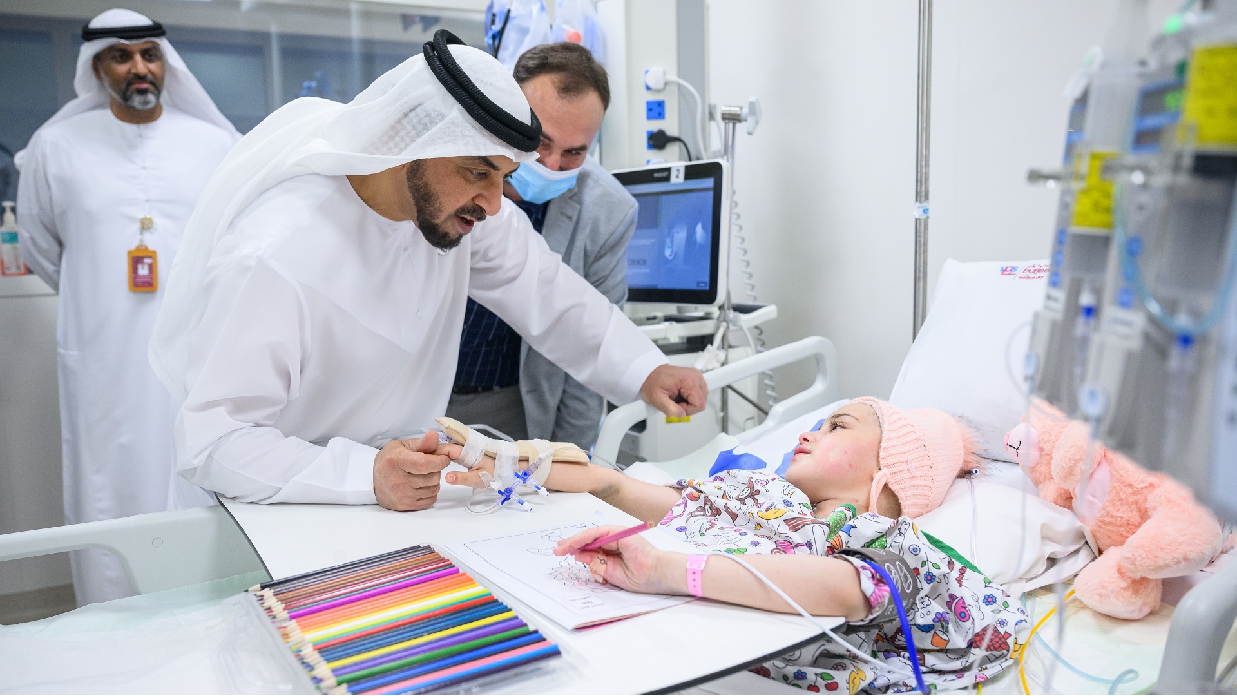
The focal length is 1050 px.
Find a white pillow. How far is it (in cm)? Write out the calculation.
Location: (976, 348)
Endpoints: (957, 415), (998, 264)
Size in the image = √((998 − 957)² + (415 − 264)²) = 156 px
Physical size ≈ 22.4 cm
Distance = focal length × physical size ÷ size in the image = 1050 × 22.4 ÷ 156 = 150.8 cm
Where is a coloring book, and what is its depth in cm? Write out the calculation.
Location: (555, 577)
Endpoints: (446, 545), (690, 600)
Size in the image = √((690 − 446)² + (600 − 545)²) = 250 px
Physical size ≈ 21.9 cm
Distance = focal length × physical size ÷ size in the image = 1050 × 21.9 ÷ 250 = 92.0 cm
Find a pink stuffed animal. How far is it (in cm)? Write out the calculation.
Location: (1114, 513)
Endpoints: (1031, 406), (1174, 575)
Size in the image = √((1174 − 1031)² + (575 − 406)²) = 221 px
Physical size ≈ 24.1 cm
Distance = focal length × physical size ÷ size in the image = 1050 × 24.1 ÷ 221 = 114.5 cm
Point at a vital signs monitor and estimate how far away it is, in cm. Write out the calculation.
Location: (678, 233)
Endpoints: (676, 303), (681, 164)
Size in the image = √((681 − 676)² + (303 − 164)²) = 139 px
Physical size ≈ 27.1 cm
Distance = focal length × physical size ÷ size in the image = 1050 × 27.1 ÷ 139 = 204.7 cm
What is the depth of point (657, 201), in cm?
209.1
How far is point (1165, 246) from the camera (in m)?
0.613
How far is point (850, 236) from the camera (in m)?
2.143
